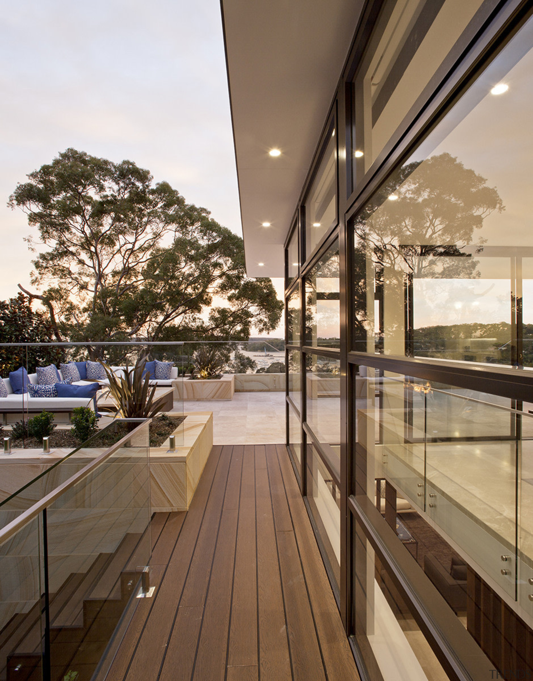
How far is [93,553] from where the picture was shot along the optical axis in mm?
1303

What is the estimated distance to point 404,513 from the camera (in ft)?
3.27

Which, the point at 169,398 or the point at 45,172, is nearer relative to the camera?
the point at 169,398

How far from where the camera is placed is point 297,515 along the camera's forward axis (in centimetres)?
272

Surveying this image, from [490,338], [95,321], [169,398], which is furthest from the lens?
[95,321]

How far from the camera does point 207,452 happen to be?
4051 millimetres

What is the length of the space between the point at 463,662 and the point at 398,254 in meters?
0.87

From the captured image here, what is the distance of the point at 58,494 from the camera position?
40.7 inches

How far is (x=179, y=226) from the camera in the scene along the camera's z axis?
14.8 m

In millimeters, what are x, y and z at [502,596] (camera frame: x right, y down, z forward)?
(366, 396, 589)

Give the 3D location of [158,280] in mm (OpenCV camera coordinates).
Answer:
(-3928, -2171, 13844)

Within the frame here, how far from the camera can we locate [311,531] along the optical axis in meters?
2.49

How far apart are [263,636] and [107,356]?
2573 millimetres

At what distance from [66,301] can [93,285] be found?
111 centimetres

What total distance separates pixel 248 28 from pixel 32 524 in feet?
5.62

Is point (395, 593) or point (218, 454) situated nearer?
point (395, 593)

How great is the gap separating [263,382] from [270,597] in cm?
751

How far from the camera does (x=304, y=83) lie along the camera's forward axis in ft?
5.54

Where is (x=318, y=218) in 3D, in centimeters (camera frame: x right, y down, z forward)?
(31, -74, 232)

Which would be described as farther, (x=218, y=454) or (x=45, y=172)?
(x=45, y=172)

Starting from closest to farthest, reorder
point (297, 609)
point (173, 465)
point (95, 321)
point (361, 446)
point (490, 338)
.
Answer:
point (490, 338) < point (361, 446) < point (297, 609) < point (173, 465) < point (95, 321)

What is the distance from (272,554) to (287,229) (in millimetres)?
3030

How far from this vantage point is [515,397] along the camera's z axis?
524mm
